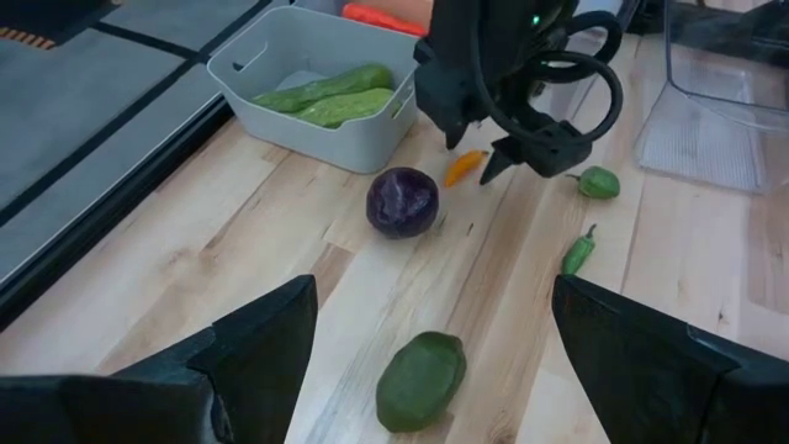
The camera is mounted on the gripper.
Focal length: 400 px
Given the small green pod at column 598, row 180, is the small orange pepper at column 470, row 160 left or right of it in the image?
Left.

In the photo, does the dark green fruit at column 423, row 375 lie right or left of the small green pod?
Left.

Which vertical direction in the image is the dark green fruit at column 423, row 375 from the small green pod? Answer up or down.
Down.

To reach the small orange pepper in this image, which way should the dark green fruit at column 423, row 375 go vertically?
Up.

The dark green fruit at column 423, row 375 doesn't move, so does the small orange pepper have to travel farther from the camera or closer to the camera to get to it?
Closer.

